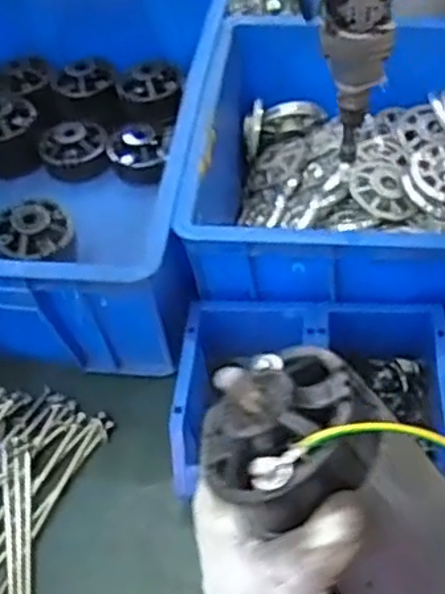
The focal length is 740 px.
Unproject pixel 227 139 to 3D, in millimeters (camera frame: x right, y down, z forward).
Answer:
(6, -148, 708)

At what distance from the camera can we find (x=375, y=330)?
642mm

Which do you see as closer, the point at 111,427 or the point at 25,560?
the point at 25,560

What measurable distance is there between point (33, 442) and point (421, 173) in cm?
42.1

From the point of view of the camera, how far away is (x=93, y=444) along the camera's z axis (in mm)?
618

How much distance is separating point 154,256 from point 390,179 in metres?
0.26

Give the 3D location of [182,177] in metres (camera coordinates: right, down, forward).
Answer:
(-0.031, -0.096, 0.604)

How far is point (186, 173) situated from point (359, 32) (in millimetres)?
216

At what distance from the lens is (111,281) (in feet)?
1.87

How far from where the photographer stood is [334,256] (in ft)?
1.84

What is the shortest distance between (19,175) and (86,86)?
12.3cm

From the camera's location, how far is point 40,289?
1.913ft

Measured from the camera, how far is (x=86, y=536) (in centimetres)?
57.2

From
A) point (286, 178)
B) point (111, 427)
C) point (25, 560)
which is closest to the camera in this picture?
point (25, 560)

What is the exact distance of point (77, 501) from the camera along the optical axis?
1.936 ft

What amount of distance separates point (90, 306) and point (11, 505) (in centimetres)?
16.4

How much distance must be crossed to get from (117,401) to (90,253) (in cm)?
16.3

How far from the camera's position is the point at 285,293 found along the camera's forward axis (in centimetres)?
61.6

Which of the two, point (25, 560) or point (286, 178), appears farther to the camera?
point (286, 178)

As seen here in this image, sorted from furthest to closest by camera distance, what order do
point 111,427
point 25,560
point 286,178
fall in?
point 286,178
point 111,427
point 25,560

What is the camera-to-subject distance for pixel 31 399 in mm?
660

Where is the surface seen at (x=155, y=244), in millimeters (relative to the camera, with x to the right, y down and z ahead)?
(-49, -39, 568)
